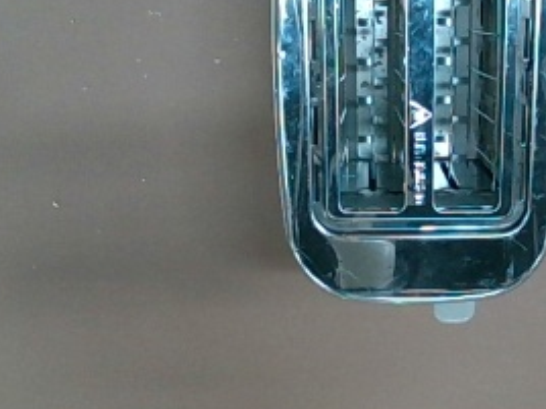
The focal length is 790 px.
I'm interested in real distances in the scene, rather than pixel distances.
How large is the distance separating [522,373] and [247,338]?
0.23 m

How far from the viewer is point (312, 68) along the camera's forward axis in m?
0.41

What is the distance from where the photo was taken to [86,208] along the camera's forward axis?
25.04 inches

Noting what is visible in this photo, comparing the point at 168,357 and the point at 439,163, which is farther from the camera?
the point at 168,357

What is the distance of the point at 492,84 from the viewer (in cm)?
43.6

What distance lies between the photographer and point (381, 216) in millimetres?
429

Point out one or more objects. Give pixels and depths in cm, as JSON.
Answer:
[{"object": "toaster", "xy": [418, 62], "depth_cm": 40.8}]

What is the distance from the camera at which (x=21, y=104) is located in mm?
623

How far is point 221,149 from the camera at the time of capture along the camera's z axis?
613 millimetres

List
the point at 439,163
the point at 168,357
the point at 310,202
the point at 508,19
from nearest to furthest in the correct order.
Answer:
the point at 508,19, the point at 310,202, the point at 439,163, the point at 168,357

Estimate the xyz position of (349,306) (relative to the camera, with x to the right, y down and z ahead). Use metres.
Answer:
(0.062, 0.081, 0.629)

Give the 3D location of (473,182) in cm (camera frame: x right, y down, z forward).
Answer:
(12.2, -1.4, 47.0)

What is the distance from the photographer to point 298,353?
643 mm

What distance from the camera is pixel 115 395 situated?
670mm

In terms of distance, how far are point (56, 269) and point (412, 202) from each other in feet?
1.11

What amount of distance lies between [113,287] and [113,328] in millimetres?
35

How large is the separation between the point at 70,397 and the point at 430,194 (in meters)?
0.39
